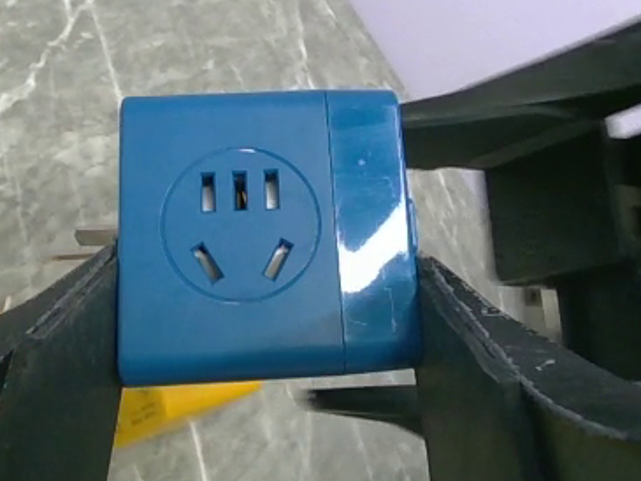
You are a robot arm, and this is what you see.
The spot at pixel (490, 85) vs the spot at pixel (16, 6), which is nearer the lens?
the spot at pixel (490, 85)
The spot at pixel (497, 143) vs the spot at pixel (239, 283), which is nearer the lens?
the spot at pixel (239, 283)
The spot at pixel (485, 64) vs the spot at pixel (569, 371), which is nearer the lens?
the spot at pixel (569, 371)
